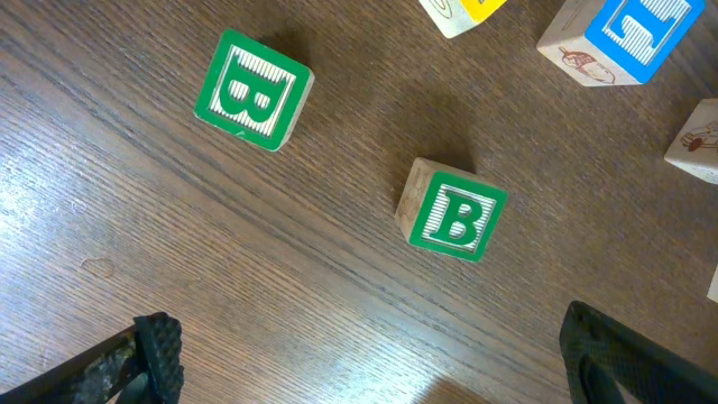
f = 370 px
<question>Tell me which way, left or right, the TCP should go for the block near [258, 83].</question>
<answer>That's left.</answer>
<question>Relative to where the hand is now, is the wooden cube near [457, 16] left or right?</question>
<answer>I'd say right.</answer>
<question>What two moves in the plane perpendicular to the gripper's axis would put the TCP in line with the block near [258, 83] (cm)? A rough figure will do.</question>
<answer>Go 3 centimeters to the left and 6 centimeters up.</answer>
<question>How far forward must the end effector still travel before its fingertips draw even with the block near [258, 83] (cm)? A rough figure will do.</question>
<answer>It's 5 centimeters.</answer>
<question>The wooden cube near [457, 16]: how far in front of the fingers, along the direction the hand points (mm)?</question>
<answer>About 71 millimeters.</answer>
